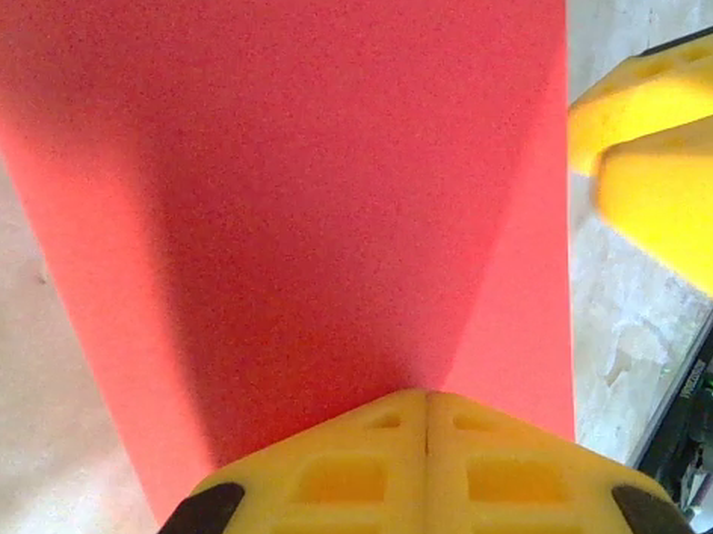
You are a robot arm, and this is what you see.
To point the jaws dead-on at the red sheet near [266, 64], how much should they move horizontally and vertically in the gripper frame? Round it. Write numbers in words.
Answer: Two centimetres left / five centimetres up.
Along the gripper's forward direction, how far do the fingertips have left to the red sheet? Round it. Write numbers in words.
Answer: One centimetre.
